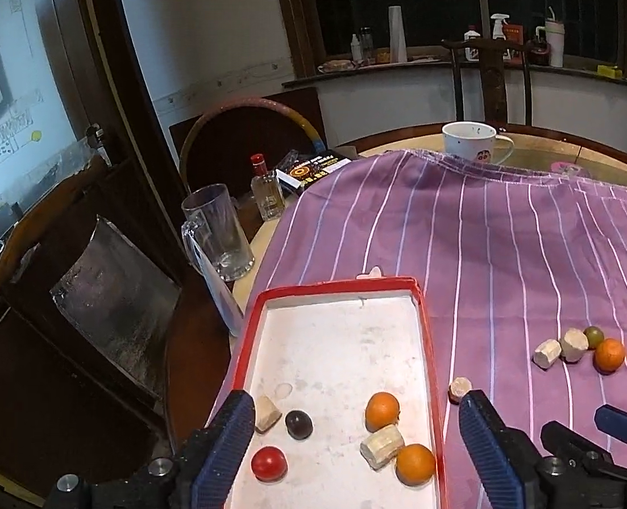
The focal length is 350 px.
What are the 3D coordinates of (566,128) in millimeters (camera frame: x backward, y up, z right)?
(-1395, 721, 1278)

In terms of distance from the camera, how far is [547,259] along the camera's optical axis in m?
0.413

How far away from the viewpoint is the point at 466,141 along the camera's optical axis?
550mm

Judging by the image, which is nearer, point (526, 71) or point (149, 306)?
point (149, 306)

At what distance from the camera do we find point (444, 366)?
331mm

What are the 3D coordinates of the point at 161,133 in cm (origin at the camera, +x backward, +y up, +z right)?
(-154.9, 61.2, -75.8)

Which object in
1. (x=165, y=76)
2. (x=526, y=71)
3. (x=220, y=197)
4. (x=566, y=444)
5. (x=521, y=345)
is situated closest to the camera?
(x=566, y=444)

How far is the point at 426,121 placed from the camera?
61.97 inches

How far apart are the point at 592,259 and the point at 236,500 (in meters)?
0.544

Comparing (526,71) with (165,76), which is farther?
(165,76)

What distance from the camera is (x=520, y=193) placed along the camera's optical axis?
55.0 cm

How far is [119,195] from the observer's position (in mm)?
1232

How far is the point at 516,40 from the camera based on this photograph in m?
1.252

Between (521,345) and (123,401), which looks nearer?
(521,345)

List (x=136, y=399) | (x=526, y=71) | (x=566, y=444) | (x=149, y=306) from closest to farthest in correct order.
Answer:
(x=566, y=444) < (x=136, y=399) < (x=149, y=306) < (x=526, y=71)

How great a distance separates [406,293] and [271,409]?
212mm

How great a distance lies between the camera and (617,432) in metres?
0.131

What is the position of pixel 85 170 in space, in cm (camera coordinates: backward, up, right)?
(-64.0, 20.2, -50.6)

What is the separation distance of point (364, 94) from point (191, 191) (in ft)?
3.569

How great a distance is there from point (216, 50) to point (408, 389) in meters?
1.739

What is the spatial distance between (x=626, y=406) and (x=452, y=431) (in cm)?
19.7

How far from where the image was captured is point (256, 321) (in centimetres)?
42.4

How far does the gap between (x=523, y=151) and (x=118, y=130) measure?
4.809ft
